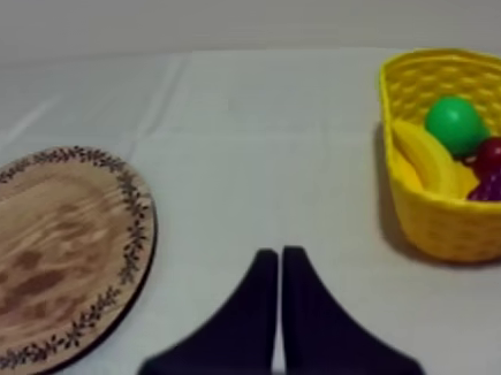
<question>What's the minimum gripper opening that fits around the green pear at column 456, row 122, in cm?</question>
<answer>7 centimeters</answer>
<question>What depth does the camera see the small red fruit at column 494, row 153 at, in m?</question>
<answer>0.42 meters</answer>
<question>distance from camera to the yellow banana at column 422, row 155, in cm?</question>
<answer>44 centimeters</answer>
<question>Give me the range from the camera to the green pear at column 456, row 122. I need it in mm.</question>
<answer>442 millimeters</answer>
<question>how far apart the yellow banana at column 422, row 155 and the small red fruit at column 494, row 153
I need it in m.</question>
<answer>0.08 meters</answer>
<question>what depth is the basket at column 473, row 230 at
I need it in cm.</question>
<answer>33 centimeters</answer>
